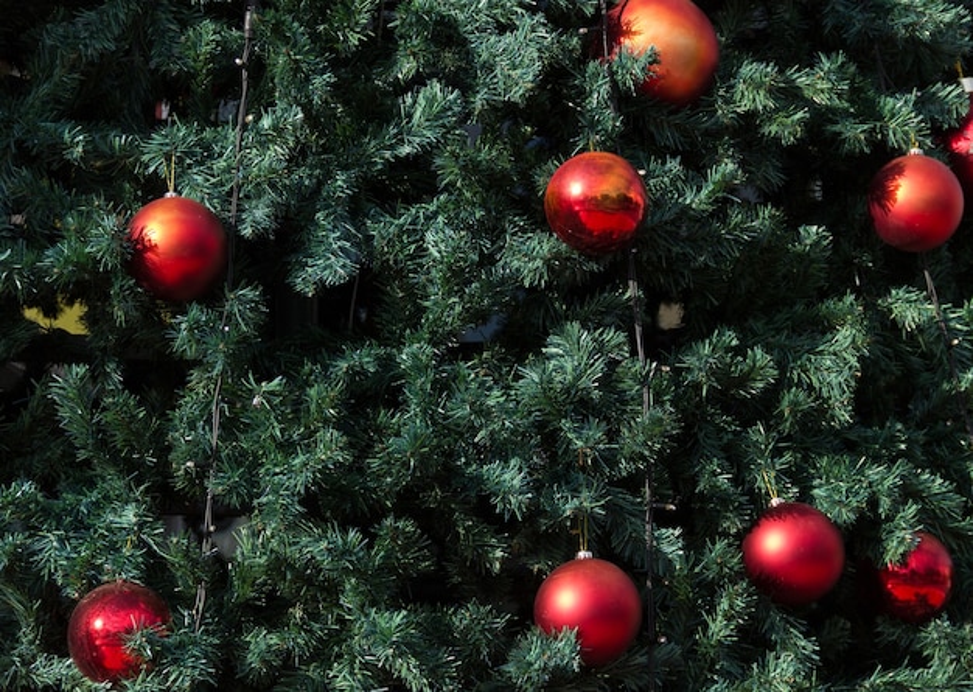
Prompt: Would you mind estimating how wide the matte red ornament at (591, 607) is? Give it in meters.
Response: 0.12m.

